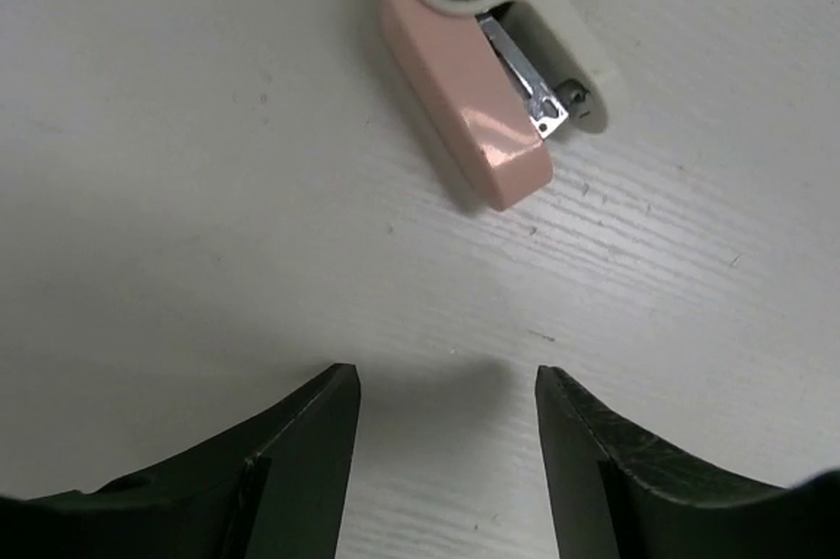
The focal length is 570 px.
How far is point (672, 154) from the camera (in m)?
0.166
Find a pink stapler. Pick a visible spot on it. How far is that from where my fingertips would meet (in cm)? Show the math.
Where the fingertips would meet: at (445, 377), depth: about 14.9 cm
Pink stapler: at (503, 64), depth: about 14.1 cm
Ahead = object depth - fingertip depth = 14.1 - 14.9 = -0.8 cm
Right of the fingertips: about 1.5 cm
Down from the fingertips: about -7.9 cm
Total distance = sqrt(ahead^2 + right^2 + down^2) = sqrt((-0.8)^2 + 1.5^2 + (-7.9)^2) = 8.1 cm
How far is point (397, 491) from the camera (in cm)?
15.9
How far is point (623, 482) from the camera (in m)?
0.074
